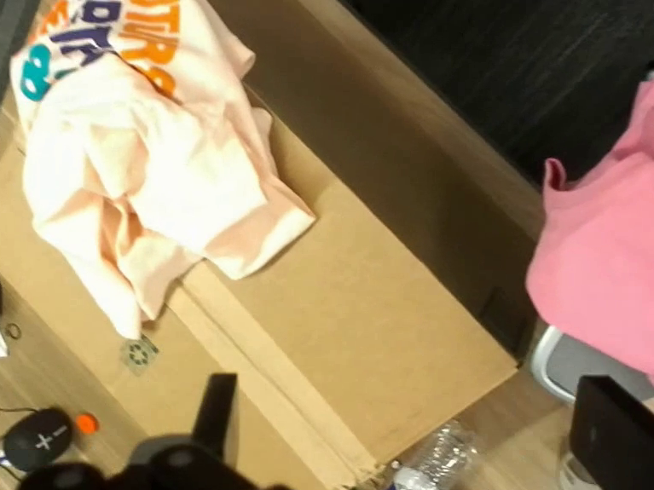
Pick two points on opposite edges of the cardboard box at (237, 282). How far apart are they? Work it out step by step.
Physical span ≈ 43.9 cm
Edges: (88, 370), (448, 160)
Span in pixels = sqrt((448 - 88)^2 + (370 - 160)^2) = 417 px
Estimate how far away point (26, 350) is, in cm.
115.3
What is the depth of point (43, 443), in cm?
109.1
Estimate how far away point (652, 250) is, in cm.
29.2
